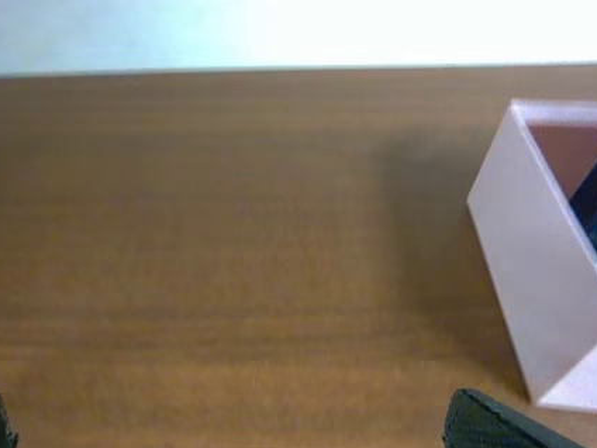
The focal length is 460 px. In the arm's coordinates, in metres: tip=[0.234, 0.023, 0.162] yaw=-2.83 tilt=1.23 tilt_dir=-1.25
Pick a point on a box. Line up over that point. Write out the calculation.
Box: at (596, 347)
Going straight down, the gripper lands: below the picture
Error right in the picture ≈ 0.175 m
Error up in the picture ≈ 0.081 m
Picture right, in the arm's axes = (cos(yaw), sin(yaw)) = (cos(-2.83), sin(-2.83)) = (-0.952, -0.307)
Picture up, in the arm's axes = (-sin(yaw), cos(yaw)) = (0.307, -0.952)
Move = error right · picture right + error up · picture up = 0.175 · (-0.952, -0.307) + 0.081 · (0.307, -0.952) = (-0.142, -0.131) m
Target = tip + move = (0.234, 0.023) + (-0.142, -0.131) = (0.092, -0.108) m
Length of the move = √((-0.142)² + (-0.131)²) = 0.193 m
Lined up before the move (within 0.02 m)? 0.193 ≥ 0.02, so no
